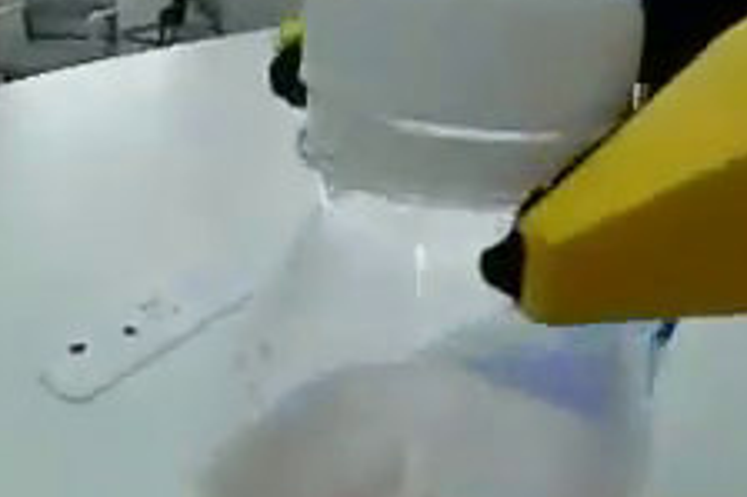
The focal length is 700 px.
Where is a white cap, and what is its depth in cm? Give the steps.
Location: (465, 71)
Edges: (304, 65), (631, 83)
Size in the image = √((631 − 304)² + (83 − 65)²) = 327 px
Real size ≈ 2.9 cm
Depth = focal length × real size / size in the image = 700 × 2.9 / 327 = 6.2 cm
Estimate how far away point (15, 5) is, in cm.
263.4
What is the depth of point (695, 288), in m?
0.06
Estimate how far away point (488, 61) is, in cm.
5.7
